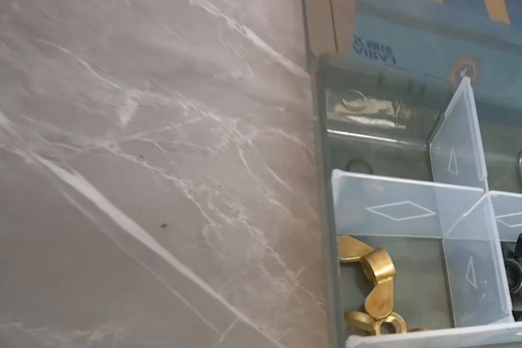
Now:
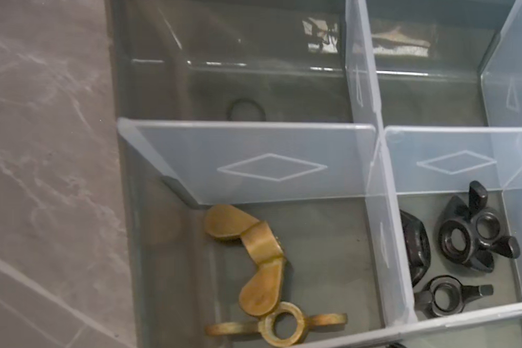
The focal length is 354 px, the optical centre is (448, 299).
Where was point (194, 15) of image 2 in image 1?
[343, 102]
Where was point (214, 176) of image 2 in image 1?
[359, 213]
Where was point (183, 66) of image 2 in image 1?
[327, 133]
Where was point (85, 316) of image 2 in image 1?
[238, 311]
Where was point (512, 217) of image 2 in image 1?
out of view
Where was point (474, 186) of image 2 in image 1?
out of view
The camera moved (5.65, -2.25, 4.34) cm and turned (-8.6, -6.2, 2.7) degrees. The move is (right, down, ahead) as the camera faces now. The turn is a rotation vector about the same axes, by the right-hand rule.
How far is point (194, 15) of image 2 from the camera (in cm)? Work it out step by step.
In image 1: (343, 102)
Lens distortion: small, but non-square pixels can throw off triangulation
Depth ≈ 13.7 cm
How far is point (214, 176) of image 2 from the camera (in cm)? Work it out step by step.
In image 1: (359, 213)
Lens distortion: small, but non-square pixels can throw off triangulation
Depth ≈ 12.8 cm
